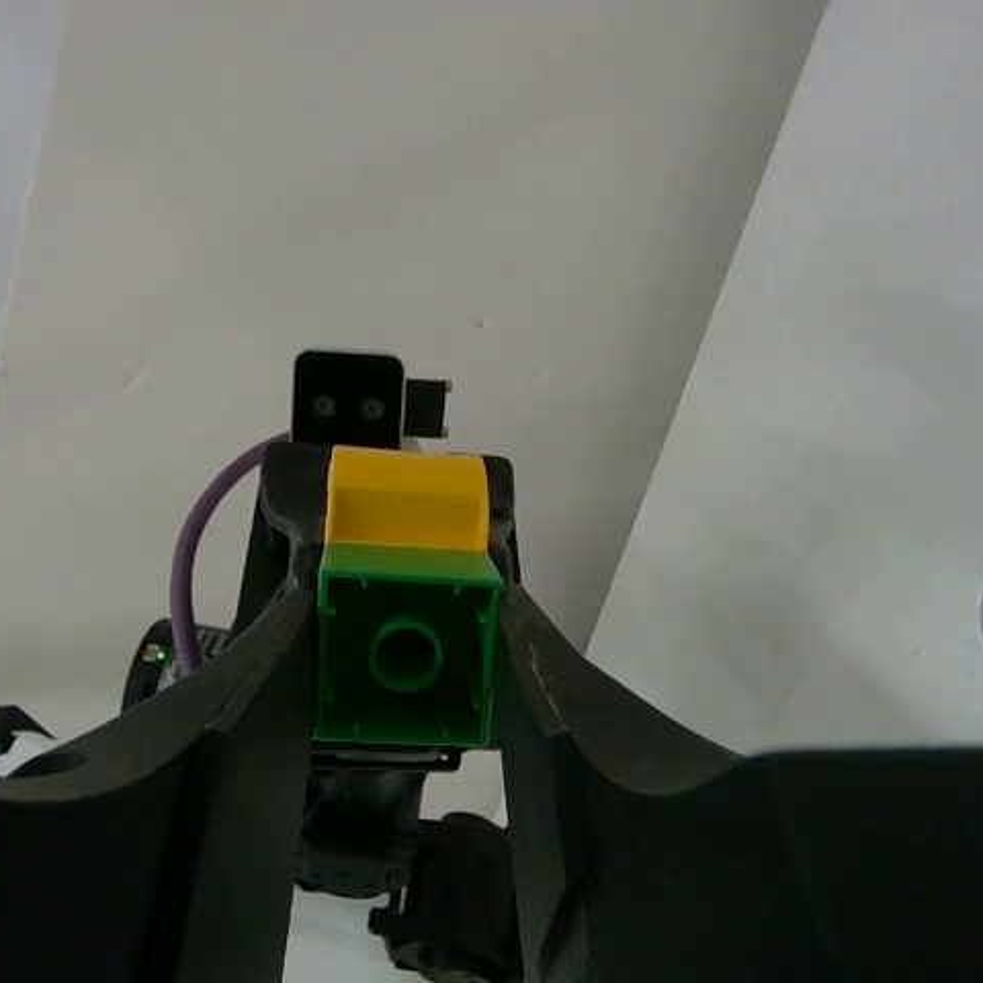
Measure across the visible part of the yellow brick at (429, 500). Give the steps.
Actual size ≈ 3.1 cm
Endpoints: (328, 493), (487, 505)
Size in pixels = √((487 − 328)² + (505 − 493)²) = 159 px
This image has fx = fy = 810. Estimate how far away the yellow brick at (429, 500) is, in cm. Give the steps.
Distance from the camera = focal length × actual size / size in pixels = 810 × 3.1 / 159 = 15.8 cm
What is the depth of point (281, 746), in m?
0.106
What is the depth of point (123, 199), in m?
0.644
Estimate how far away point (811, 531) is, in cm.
41.8
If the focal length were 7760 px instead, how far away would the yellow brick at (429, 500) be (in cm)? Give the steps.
Distance from the camera = focal length × actual size / size in pixels = 7760 × 3.1 / 159 = 151.3 cm
